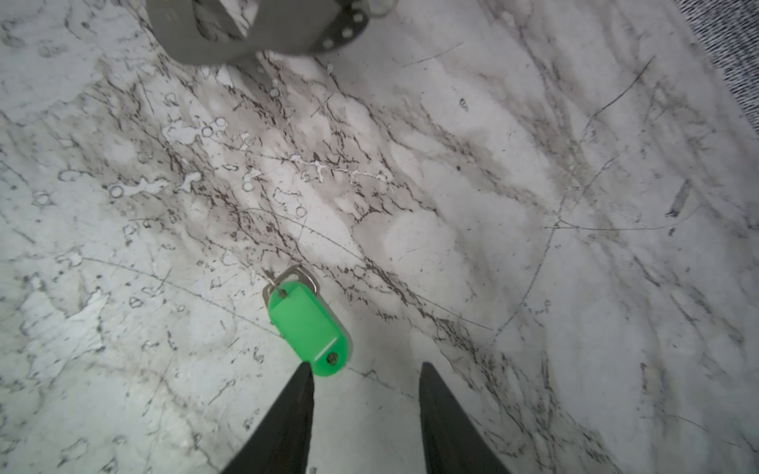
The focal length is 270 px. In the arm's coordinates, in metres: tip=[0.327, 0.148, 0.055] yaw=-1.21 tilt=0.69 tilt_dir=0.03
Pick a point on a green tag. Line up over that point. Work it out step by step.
Green tag: pixel (307, 324)
Spot straight below the gripper: (344, 350)
Offset right in the image: about -0.019 m
Offset up in the image: about 0.012 m
Image right, in the arm's axes = (cos(yaw), sin(yaw)) = (cos(-1.21), sin(-1.21)) = (0.353, -0.936)
Image up, in the arm's axes = (-sin(yaw), cos(yaw)) = (0.936, 0.353)
Move = offset right * image right + offset up * image up = -0.019 * (0.353, -0.936) + 0.012 * (0.936, 0.353) = (0.005, 0.022) m
New position = tip + move = (0.327, 0.148) + (0.005, 0.022) = (0.332, 0.170) m
Distance to move = sqrt(0.005^2 + 0.022^2) = 0.023 m
Lined up already (within 0.02 m)? 0.023 >= 0.02, so no
